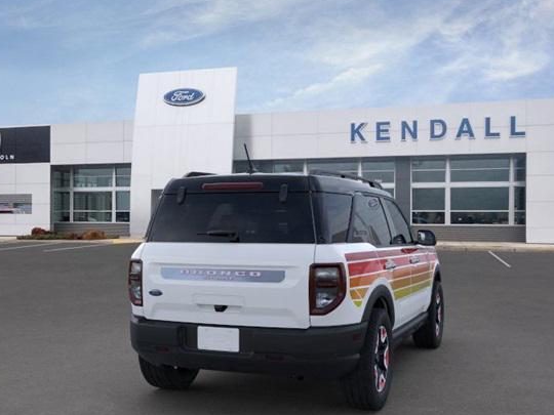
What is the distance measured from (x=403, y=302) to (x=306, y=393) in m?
1.28

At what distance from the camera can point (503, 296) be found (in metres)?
11.0

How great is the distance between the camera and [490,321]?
28.1 feet

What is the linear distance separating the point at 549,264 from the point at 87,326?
46.9 ft

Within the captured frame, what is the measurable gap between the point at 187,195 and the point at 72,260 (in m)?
15.2

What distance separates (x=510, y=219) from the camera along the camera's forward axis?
2869 cm

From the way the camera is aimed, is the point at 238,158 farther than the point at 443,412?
Yes

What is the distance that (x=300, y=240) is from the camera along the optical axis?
14.2 ft

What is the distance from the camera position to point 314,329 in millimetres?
4194

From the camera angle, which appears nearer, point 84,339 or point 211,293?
point 211,293

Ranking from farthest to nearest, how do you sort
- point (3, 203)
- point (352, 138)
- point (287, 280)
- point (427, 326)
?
point (3, 203) → point (352, 138) → point (427, 326) → point (287, 280)

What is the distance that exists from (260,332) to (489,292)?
849 cm

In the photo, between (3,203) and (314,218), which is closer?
(314,218)

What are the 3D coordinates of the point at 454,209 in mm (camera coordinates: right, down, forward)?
(8688, 103, 29410)

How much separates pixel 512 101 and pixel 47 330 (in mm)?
25144

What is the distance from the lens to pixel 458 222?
95.9 ft

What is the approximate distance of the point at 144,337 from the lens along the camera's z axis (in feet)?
14.9

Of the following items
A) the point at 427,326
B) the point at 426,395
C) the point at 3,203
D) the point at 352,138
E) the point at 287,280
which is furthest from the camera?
the point at 3,203

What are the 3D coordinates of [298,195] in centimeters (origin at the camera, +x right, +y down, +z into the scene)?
(16, -9, 453)

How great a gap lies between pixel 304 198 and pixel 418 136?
25420 mm

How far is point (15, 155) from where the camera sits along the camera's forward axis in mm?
34901

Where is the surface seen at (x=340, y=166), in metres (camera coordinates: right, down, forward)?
(3.22, -2.09, 30.77)

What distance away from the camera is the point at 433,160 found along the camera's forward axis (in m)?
29.8
